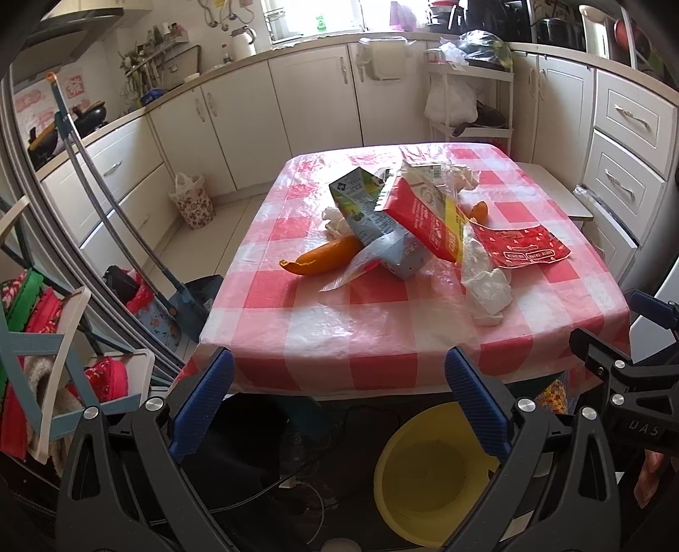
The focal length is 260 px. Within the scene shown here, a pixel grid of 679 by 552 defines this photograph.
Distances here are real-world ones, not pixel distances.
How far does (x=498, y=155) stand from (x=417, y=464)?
2.179 ft

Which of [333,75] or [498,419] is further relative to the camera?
[333,75]

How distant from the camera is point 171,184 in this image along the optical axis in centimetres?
122.2

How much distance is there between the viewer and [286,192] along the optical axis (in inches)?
17.00

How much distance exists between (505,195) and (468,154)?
17.3 centimetres

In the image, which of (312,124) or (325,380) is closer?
(325,380)

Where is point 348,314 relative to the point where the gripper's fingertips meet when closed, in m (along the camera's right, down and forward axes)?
(0.010, 0.000, 0.102)

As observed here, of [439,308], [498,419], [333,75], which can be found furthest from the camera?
[333,75]

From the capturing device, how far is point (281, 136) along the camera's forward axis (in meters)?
1.15

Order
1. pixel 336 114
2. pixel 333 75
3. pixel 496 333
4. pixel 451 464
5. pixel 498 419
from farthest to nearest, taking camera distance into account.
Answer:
pixel 336 114
pixel 333 75
pixel 451 464
pixel 496 333
pixel 498 419

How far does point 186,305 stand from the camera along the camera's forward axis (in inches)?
28.63

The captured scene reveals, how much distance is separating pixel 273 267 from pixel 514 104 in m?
1.26

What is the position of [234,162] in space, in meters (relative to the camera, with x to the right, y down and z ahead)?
(-0.555, -0.605, 1.231)

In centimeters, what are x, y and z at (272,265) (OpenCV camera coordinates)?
(-7.7, -1.2, 29.9)

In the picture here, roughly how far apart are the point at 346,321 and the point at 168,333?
76.3cm

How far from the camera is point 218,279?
93.8 centimetres

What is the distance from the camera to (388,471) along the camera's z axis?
27.1 cm

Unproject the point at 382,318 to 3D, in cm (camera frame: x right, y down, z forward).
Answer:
(3.8, 3.7, 22.5)

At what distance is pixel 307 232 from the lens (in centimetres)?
33.8

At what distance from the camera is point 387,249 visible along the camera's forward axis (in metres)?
0.23

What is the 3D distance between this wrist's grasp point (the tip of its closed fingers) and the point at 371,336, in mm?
88

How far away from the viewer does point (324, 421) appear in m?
0.47

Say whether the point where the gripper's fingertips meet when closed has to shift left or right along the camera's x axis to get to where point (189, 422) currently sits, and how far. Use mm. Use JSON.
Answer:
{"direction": "left", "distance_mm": 48}

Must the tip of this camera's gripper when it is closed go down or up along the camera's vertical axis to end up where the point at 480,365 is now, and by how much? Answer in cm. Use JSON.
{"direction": "down", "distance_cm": 4.2}

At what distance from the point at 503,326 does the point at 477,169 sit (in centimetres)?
34.4

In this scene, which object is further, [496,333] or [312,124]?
[312,124]

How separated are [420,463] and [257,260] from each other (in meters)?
0.48
